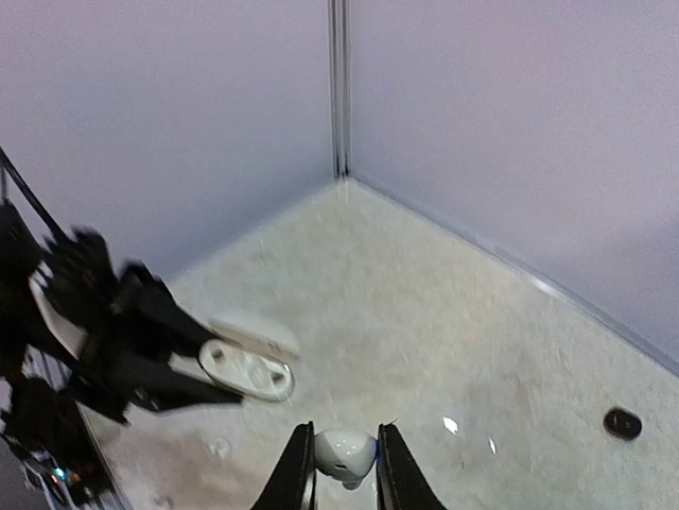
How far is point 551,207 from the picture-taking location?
53.4 cm

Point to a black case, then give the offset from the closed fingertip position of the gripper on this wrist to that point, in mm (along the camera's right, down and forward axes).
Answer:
(622, 424), offset (402, 192, 276)

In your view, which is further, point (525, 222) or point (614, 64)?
point (525, 222)

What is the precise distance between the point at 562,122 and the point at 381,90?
35.7cm

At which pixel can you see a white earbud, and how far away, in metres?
[345,455], 0.082 metres

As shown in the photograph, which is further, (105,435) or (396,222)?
(396,222)

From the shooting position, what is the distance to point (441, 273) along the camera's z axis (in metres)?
0.61

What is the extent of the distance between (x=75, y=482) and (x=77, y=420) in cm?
9.8

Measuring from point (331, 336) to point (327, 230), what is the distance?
0.795 feet

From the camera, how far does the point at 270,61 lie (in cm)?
58.7

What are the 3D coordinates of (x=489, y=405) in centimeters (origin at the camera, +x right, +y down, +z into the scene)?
(20.4, 20.8, 43.9)

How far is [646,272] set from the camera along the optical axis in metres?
0.44

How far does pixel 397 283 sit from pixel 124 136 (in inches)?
19.74

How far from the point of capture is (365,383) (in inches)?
18.74

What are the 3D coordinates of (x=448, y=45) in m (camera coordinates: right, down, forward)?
(0.176, -0.342, 0.511)

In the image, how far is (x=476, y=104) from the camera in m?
0.54

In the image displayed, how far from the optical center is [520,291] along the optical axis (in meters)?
0.58

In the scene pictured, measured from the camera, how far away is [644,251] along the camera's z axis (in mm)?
431

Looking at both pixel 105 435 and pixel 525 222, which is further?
pixel 525 222
